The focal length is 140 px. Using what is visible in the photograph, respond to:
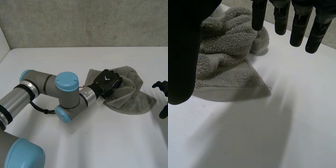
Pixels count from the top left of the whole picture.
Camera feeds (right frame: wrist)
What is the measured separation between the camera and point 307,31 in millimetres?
630

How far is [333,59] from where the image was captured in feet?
1.733

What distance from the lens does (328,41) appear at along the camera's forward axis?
624 millimetres

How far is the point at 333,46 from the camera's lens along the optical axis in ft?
2.050

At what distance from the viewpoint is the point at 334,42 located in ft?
2.026

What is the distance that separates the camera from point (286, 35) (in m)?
0.577

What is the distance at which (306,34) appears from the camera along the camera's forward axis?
2.085ft

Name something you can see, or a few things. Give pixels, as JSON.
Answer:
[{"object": "towel", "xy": [223, 67]}]

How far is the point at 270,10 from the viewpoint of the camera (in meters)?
0.646
